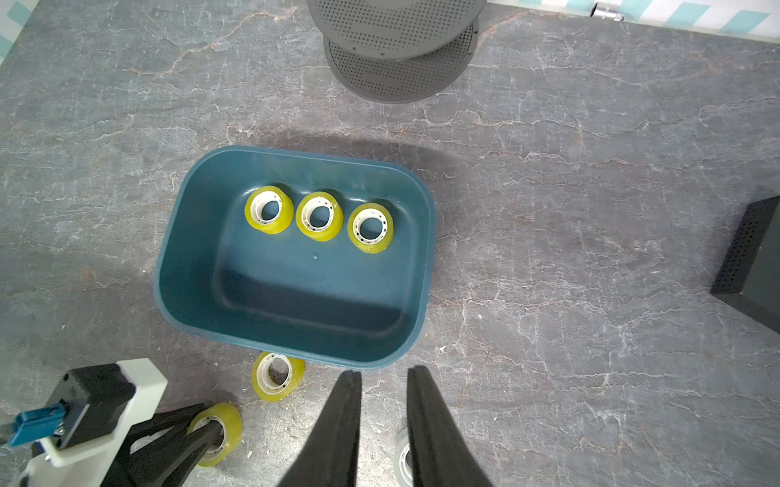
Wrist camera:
Suppose the grey spool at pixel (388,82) stays put and the yellow roll at pixel (269,193) is blown away from it. Would the yellow roll at pixel (269,193) drift to the right in the photo? No.
Turn the picture a quarter turn clockwise: would the grey spool be below or above the yellow roll at pixel (269,193)? Below.
